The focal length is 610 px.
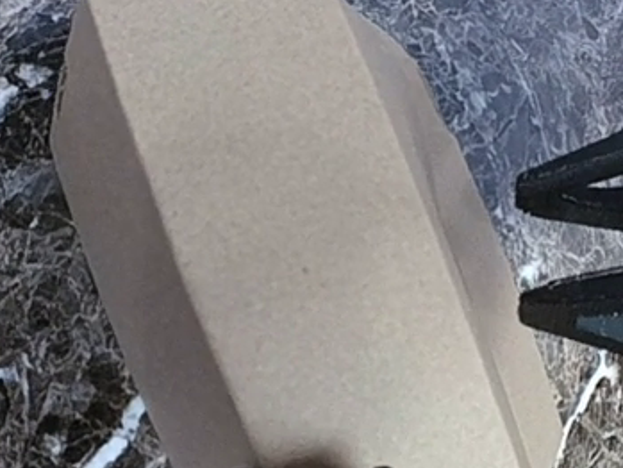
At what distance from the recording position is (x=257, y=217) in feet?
0.33

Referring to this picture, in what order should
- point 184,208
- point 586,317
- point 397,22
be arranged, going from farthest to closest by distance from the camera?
point 397,22 → point 586,317 → point 184,208

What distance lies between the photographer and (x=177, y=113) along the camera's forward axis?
0.323 feet

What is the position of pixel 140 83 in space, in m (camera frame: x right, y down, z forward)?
(-0.029, -0.025, 0.097)

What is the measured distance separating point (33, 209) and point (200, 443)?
0.09m

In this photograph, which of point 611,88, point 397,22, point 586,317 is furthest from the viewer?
point 611,88

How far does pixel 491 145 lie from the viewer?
268 millimetres

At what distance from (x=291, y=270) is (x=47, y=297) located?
0.322 feet

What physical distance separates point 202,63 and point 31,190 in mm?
95

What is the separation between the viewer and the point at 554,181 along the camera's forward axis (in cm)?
16.8

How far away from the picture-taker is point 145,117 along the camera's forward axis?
0.316ft

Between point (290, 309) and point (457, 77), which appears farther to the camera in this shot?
point (457, 77)

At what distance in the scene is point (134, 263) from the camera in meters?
0.12

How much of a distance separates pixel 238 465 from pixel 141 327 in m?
0.04

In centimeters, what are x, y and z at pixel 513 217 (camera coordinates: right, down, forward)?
(9.0, -0.7, 26.5)

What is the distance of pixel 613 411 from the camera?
0.908 ft

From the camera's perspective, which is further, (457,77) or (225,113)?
(457,77)

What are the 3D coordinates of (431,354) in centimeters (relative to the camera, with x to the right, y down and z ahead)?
(2.2, 2.2, 11.0)

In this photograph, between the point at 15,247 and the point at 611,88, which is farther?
the point at 611,88

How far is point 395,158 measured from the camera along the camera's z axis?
114mm

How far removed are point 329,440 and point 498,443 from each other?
0.122 feet

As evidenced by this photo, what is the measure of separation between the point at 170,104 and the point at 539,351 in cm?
21.6

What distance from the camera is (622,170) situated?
15.9cm
